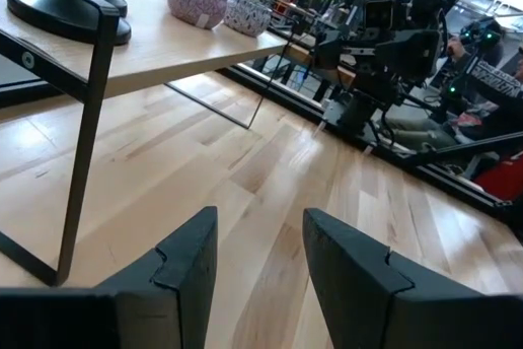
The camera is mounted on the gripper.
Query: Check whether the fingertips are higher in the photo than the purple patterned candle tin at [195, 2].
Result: no
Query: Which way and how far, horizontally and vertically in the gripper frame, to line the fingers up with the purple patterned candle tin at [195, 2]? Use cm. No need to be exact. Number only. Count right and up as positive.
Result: [-5, 10]
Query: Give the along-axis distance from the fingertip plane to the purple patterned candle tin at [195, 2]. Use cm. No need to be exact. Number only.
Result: 27
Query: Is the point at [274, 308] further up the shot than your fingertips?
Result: no
